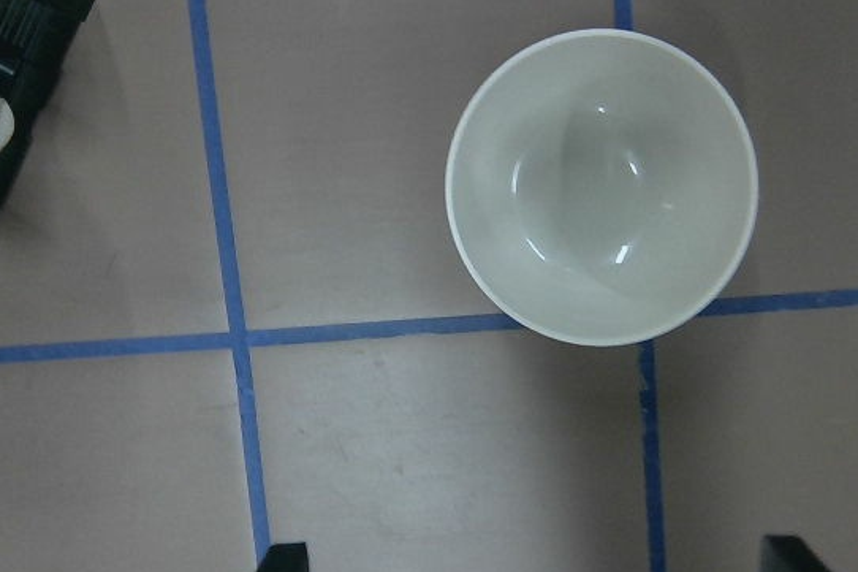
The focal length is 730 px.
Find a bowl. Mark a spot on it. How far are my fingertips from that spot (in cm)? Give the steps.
Where the fingertips would meet: at (529, 554), depth ≈ 16.0 cm
Bowl: at (600, 184), depth ≈ 42.4 cm
Forward = object depth - fingertip depth = 42.4 - 16.0 = 26.4 cm
Right of the fingertips ≈ 6.1 cm
Down from the fingertips ≈ -11.9 cm
Total distance = sqrt(forward^2 + right^2 + down^2) = sqrt(26.4^2 + 6.1^2 + (-11.9)^2) = 29.6 cm
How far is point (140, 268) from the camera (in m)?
0.435
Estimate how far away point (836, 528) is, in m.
0.445
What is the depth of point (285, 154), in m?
0.425
